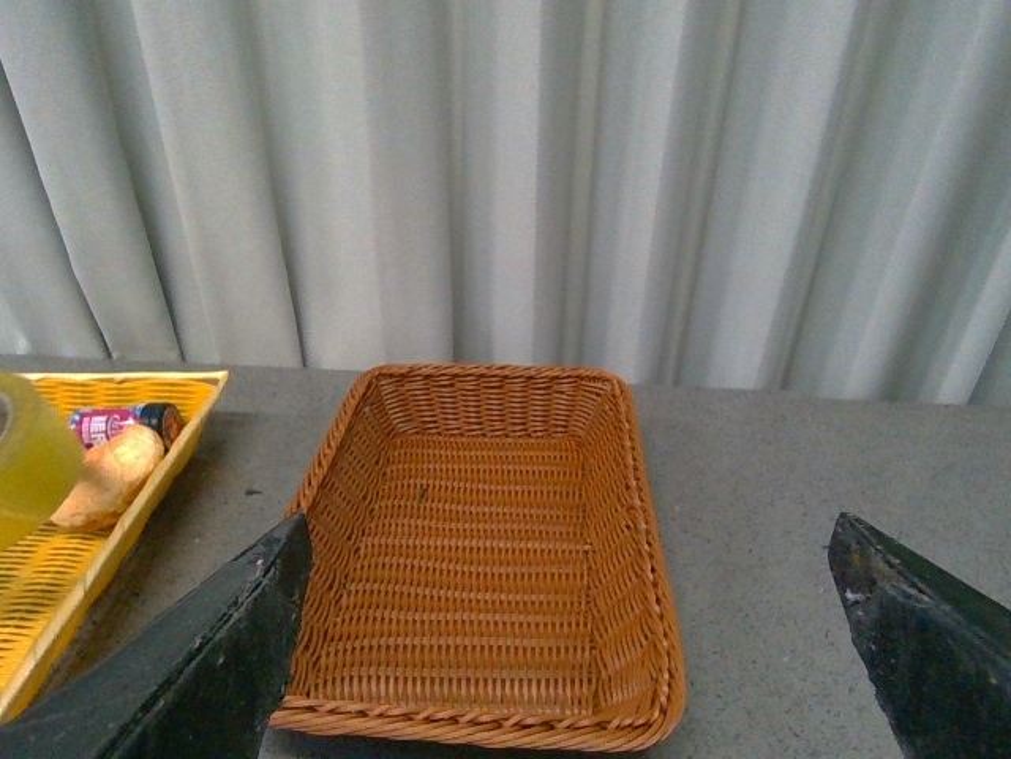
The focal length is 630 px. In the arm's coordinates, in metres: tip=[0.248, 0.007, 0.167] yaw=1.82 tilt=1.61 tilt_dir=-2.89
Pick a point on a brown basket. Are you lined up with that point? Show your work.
Brown basket: pixel (490, 604)
Spot straight below the gripper: below the picture
Offset right in the picture ≈ -0.024 m
Offset up in the picture ≈ 0.225 m
Picture right, in the arm's axes = (cos(yaw), sin(yaw)) = (cos(1.82), sin(1.82)) = (-0.247, 0.969)
Picture up, in the arm's axes = (-sin(yaw), cos(yaw)) = (-0.969, -0.247)
Move = offset right * picture right + offset up * picture up = -0.024 * (-0.247, 0.969) + 0.225 * (-0.969, -0.247) = (-0.212, -0.079) m
Target = tip + move = (0.248, 0.007) + (-0.212, -0.079) = (0.036, -0.072) m
Length of the move = sqrt((-0.212)^2 + (-0.079)^2) = 0.226 m
Lined up (within 0.02 m)? 0.226 >= 0.02, so no
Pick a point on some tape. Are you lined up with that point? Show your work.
Tape: pixel (40, 449)
Spot straight below the gripper: below the picture
Offset right in the picture ≈ -0.293 m
Offset up in the picture ≈ 0.236 m
Picture right, in the arm's axes = (cos(yaw), sin(yaw)) = (cos(1.82), sin(1.82)) = (-0.247, 0.969)
Picture up, in the arm's axes = (-sin(yaw), cos(yaw)) = (-0.969, -0.247)
Move = offset right * picture right + offset up * picture up = -0.293 * (-0.247, 0.969) + 0.236 * (-0.969, -0.247) = (-0.156, -0.342) m
Target = tip + move = (0.248, 0.007) + (-0.156, -0.342) = (0.092, -0.335) m
Length of the move = sqrt((-0.156)^2 + (-0.342)^2) = 0.376 m
Lined up (within 0.02 m)? 0.376 >= 0.02, so no
